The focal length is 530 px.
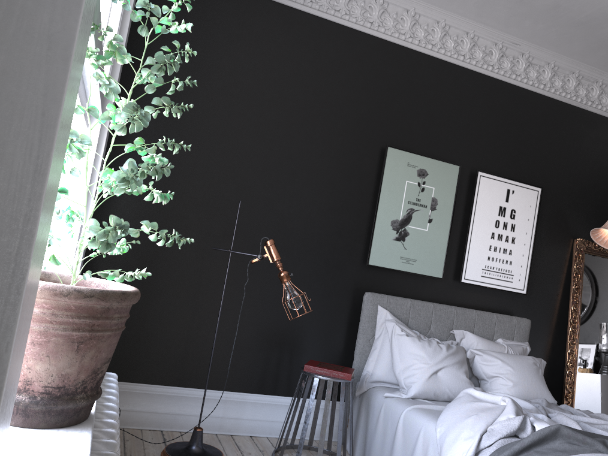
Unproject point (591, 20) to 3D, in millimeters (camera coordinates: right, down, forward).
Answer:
(2459, -1773, 4584)

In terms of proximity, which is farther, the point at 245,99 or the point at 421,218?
the point at 421,218

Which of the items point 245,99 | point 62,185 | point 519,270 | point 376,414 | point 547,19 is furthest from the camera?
point 519,270

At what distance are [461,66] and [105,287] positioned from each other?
14.4 feet

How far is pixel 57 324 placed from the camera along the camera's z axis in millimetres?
1197

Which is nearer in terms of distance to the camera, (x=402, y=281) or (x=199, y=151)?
(x=199, y=151)

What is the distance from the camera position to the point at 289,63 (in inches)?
175

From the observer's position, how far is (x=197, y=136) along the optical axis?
13.7ft

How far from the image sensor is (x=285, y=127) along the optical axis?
4.43 m

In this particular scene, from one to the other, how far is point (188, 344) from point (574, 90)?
450 centimetres

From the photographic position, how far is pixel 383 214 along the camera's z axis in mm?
4662

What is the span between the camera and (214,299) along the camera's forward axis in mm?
4200

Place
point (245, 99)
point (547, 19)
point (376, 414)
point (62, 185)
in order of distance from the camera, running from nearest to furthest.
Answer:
point (62, 185), point (376, 414), point (245, 99), point (547, 19)

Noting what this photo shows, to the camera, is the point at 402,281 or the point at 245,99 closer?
the point at 245,99

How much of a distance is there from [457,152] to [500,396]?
7.81ft

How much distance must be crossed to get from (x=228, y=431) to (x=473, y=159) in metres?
3.28

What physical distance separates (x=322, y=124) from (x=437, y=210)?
4.31 ft

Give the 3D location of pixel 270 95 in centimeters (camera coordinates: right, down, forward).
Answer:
(-28, -109, 439)

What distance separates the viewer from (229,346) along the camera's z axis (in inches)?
167

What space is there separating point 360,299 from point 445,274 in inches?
35.0

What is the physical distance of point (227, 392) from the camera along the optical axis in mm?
4215

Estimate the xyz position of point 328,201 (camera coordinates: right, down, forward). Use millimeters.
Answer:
(207, -230, 4540)

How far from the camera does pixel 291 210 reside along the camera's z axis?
14.5ft
